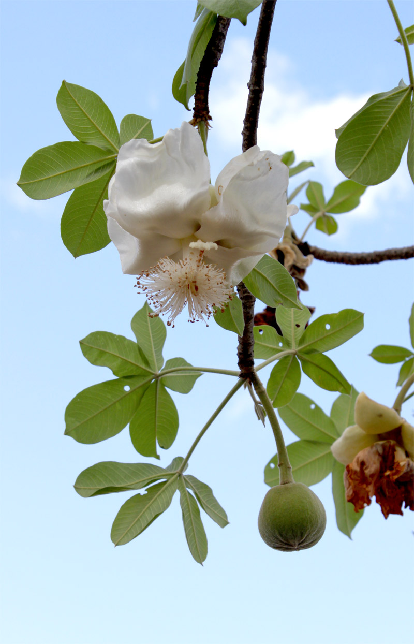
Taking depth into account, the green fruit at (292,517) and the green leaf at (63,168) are 375 mm apart.
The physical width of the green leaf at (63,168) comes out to 42 mm.
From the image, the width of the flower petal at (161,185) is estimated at 94 mm.
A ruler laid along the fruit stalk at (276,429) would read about 115 mm.
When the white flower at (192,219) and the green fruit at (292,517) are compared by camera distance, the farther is the green fruit.
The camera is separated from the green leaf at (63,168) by 790 mm.
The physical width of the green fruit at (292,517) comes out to 62 mm.
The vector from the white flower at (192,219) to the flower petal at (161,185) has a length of 35 mm.
